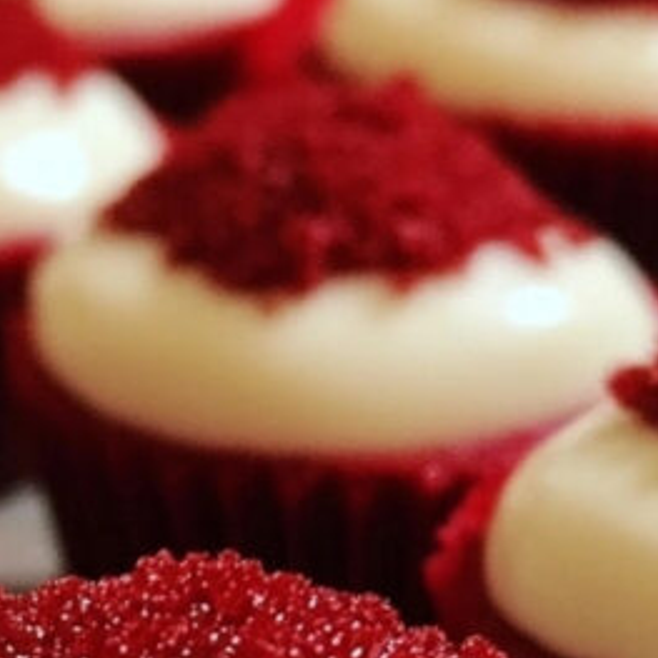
**I'd like the distance from the camera to the red foil cupcake liner @ (238, 491).**
35.4 cm

**Range to the red velvet cupcake @ (313, 341)?**
34.8 cm

**What's the camera's distance to the surface at (176, 416)?**
35.6 cm

**closer one? the surface at (511, 619) / the surface at (178, 394)**
The surface at (511, 619)

**distance from camera to the surface at (369, 489)?**
34.9 cm

**Could you work out the distance between the red velvet cupcake @ (313, 341) and the red foil cupcake liner @ (238, 491)?**
1.7 cm

